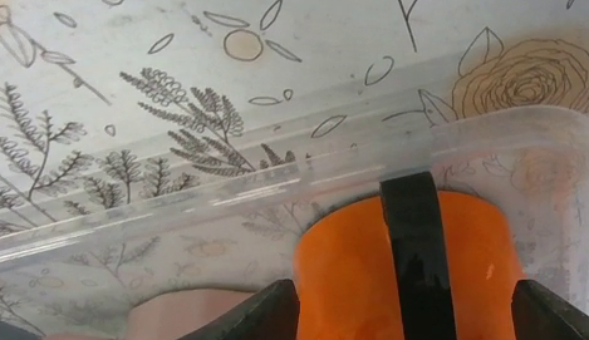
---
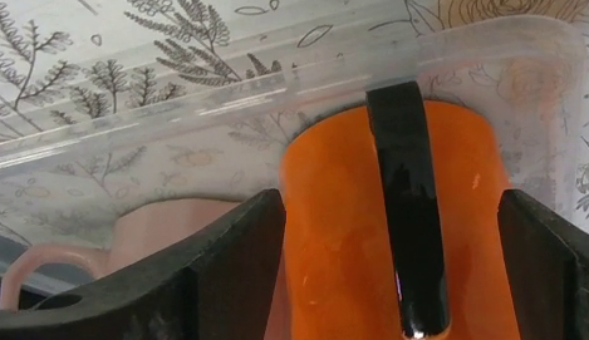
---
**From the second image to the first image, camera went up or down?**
up

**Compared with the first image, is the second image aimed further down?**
yes

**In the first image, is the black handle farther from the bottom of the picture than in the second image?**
no

